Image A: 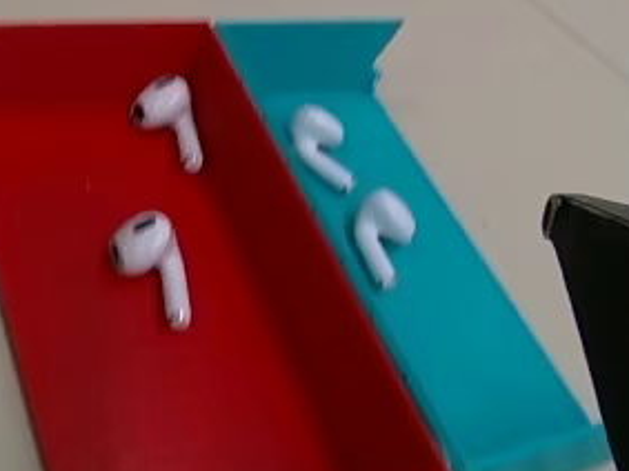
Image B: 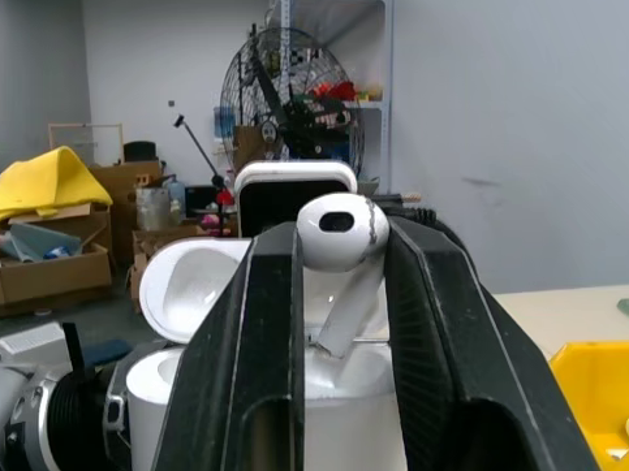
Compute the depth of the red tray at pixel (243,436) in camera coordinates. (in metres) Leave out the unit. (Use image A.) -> 0.217
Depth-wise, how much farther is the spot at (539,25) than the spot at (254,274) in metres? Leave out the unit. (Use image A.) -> 0.162
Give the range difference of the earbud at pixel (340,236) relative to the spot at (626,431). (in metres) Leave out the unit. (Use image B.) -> -0.303
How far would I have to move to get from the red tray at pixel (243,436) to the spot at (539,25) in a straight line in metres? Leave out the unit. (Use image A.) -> 0.269
